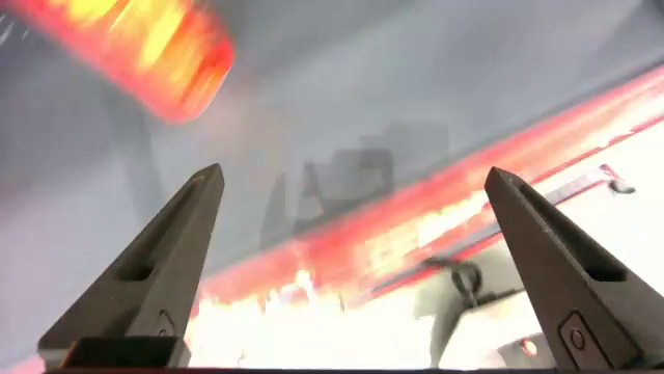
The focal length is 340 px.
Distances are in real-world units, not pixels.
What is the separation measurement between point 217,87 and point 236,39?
52 mm

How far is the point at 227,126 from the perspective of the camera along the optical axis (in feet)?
0.922

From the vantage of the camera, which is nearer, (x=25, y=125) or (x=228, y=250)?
(x=228, y=250)

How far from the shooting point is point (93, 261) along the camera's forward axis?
0.264 metres

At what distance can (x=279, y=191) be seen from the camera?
0.254m

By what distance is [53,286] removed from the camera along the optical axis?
0.868 feet

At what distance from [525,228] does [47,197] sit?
35.8 centimetres

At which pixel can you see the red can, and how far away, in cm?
[156, 47], 23.8 cm

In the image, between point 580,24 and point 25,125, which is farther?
point 25,125

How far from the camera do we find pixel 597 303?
74 mm

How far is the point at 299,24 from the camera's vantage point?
0.986 ft

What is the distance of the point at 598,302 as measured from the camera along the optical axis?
0.074 metres

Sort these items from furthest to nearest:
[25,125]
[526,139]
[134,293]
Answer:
[25,125]
[526,139]
[134,293]

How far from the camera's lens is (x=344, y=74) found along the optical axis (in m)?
0.277

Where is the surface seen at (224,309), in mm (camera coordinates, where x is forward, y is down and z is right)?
(250, 85, -78)

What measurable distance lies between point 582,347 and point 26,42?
1.631 feet

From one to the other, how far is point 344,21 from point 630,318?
11.32 inches

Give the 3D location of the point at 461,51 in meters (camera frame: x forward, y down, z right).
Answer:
(0.265, -0.112, 0.103)
